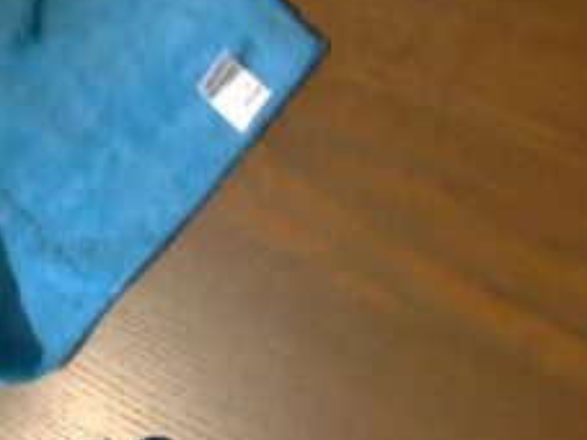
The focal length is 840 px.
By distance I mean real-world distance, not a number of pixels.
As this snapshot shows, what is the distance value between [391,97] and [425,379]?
4.45 inches

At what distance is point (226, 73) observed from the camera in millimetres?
365

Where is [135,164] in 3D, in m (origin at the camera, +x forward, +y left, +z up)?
(0.376, 0.072, 0.025)

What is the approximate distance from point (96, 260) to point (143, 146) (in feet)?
0.187

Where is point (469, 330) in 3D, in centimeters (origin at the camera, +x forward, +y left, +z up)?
(34.7, -6.5, -4.2)

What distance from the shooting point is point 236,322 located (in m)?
0.368

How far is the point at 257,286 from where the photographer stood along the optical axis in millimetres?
366

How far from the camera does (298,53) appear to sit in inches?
14.12

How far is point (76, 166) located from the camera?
383 mm

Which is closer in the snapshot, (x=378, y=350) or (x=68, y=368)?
(x=378, y=350)

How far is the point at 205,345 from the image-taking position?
37.1cm

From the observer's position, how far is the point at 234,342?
368 millimetres

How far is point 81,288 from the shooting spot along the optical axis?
38.1cm

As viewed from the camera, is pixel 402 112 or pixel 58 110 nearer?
pixel 402 112

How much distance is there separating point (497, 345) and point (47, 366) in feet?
0.639

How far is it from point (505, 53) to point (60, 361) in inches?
9.14

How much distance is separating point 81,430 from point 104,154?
130mm

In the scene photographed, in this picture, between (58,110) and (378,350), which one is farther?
(58,110)

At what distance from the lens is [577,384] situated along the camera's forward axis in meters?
0.339

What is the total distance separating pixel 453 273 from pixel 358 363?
5.3 centimetres

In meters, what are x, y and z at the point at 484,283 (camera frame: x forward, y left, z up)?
(0.346, -0.071, -0.024)
